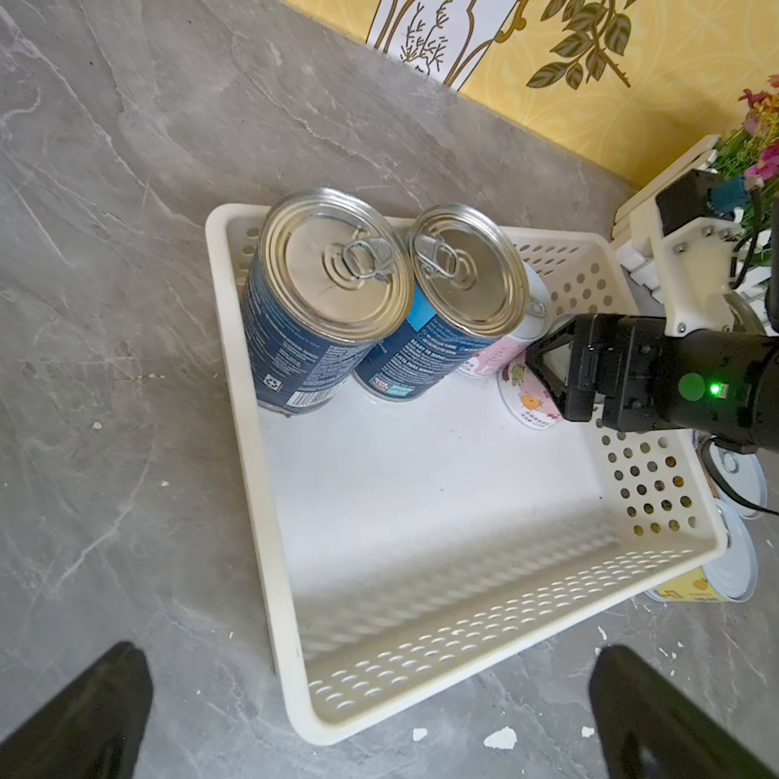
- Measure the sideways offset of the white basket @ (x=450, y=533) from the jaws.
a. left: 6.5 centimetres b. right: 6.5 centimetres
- b
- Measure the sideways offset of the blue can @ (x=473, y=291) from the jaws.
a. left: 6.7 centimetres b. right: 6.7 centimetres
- b
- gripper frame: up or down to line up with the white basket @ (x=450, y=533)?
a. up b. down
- b
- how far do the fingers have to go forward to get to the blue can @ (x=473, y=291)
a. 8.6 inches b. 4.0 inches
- a
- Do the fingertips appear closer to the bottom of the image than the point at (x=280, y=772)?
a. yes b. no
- b
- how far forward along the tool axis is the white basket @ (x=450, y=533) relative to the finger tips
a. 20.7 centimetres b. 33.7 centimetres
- a
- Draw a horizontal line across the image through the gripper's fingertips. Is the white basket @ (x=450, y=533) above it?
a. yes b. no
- a
